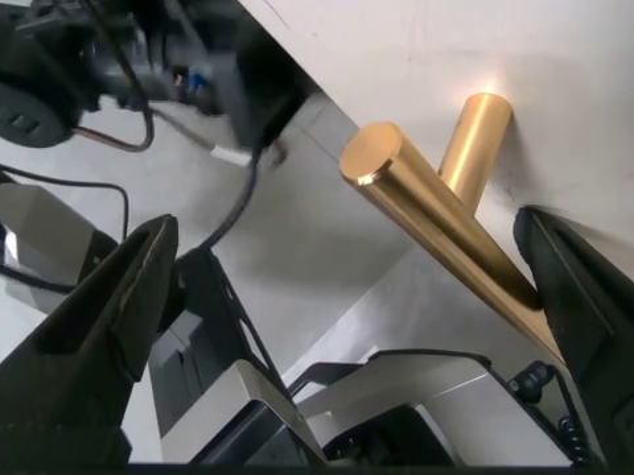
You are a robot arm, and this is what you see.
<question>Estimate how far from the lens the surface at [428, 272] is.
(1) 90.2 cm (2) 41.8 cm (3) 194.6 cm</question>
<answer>1</answer>
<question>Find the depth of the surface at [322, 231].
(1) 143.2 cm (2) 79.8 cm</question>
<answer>2</answer>
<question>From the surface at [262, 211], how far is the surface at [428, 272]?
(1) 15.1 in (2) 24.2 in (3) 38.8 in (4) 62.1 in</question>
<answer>1</answer>
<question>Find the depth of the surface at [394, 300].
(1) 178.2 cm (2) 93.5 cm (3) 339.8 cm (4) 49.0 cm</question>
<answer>2</answer>
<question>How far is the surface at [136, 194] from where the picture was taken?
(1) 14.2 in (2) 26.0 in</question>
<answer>2</answer>
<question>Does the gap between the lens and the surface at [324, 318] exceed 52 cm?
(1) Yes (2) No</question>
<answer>1</answer>
